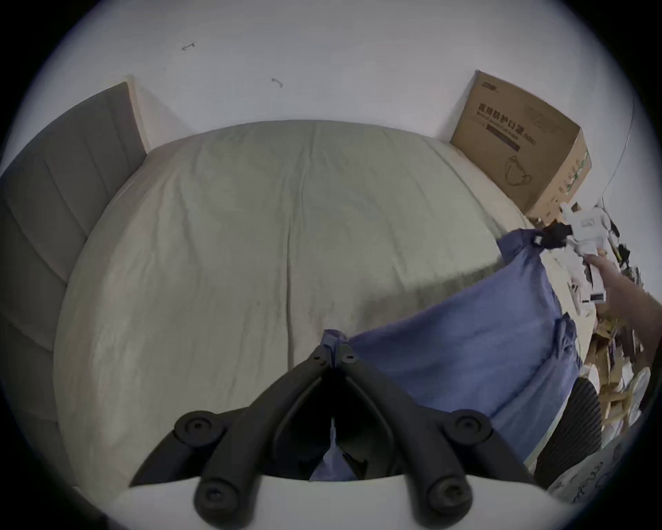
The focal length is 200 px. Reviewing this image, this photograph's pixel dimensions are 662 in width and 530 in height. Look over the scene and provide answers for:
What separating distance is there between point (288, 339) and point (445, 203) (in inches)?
17.50

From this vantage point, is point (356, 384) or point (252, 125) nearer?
point (356, 384)

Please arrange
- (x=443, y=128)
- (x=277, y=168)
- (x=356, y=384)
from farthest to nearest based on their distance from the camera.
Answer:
(x=443, y=128) > (x=277, y=168) > (x=356, y=384)

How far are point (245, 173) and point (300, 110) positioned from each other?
50.2 centimetres

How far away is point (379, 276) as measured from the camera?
0.263 meters

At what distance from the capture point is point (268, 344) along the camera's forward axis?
0.197m

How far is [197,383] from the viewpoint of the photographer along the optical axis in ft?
0.514

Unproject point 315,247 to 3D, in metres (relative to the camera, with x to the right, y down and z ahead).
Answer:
(-0.022, -0.026, 0.277)

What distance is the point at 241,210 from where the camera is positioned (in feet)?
1.004

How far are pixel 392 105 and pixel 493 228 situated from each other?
696mm

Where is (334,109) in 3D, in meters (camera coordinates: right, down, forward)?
(0.014, -0.652, 0.651)

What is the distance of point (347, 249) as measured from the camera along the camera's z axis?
28.3 centimetres

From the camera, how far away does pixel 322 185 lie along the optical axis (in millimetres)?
368

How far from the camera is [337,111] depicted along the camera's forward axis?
0.662m

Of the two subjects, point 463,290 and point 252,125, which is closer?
point 463,290

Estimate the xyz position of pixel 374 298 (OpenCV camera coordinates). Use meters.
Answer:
(0.055, 0.042, 0.243)

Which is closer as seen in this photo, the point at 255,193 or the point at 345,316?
the point at 345,316

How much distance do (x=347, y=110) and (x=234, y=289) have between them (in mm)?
837

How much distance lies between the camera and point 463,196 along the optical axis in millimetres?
448

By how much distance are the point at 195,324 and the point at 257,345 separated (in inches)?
3.34

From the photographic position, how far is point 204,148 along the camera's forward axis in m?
0.459

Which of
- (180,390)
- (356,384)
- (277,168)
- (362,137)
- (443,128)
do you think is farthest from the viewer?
(443,128)

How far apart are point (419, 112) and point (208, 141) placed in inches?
36.35
